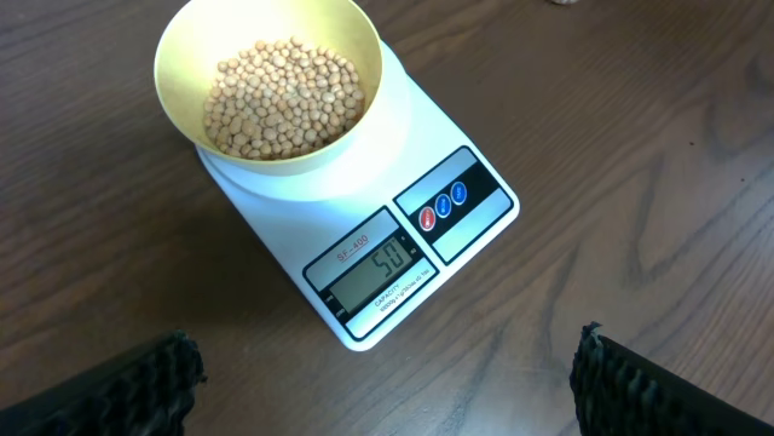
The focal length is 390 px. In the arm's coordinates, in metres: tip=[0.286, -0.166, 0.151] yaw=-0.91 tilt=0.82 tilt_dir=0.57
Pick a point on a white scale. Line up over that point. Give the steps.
White scale: pixel (371, 224)
Spot straight below the gripper: (364, 363)
Error right in the picture ≈ 0.001 m
Error up in the picture ≈ 0.083 m
Picture right, in the arm's axes = (cos(yaw), sin(yaw)) = (cos(-0.91), sin(-0.91)) = (0.614, -0.790)
Picture up, in the arm's axes = (-sin(yaw), cos(yaw)) = (0.790, 0.614)
Move = error right × picture right + error up × picture up = 0.001 × (0.614, -0.790) + 0.083 × (0.790, 0.614) = (0.066, 0.050) m
Target = tip + move = (0.286, -0.166) + (0.066, 0.050) = (0.352, -0.116) m
Length of the move = √(0.066² + 0.050²) = 0.083 m
Lined up before the move (within 0.02 m)? 0.083 ≥ 0.02, so no
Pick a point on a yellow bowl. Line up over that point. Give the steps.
Yellow bowl: pixel (215, 28)
Spot straight below the gripper: (364, 363)
Error right in the picture ≈ -0.095 m
Error up in the picture ≈ 0.182 m
Picture right, in the arm's axes = (cos(yaw), sin(yaw)) = (cos(-0.91), sin(-0.91)) = (0.614, -0.790)
Picture up, in the arm's axes = (-sin(yaw), cos(yaw)) = (0.790, 0.614)
Move = error right × picture right + error up × picture up = -0.095 × (0.614, -0.790) + 0.182 × (0.790, 0.614) = (0.085, 0.187) m
Target = tip + move = (0.286, -0.166) + (0.085, 0.187) = (0.371, 0.021) m
Length of the move = √(0.085² + 0.187²) = 0.205 m
Lined up before the move (within 0.02 m)? 0.205 ≥ 0.02, so no
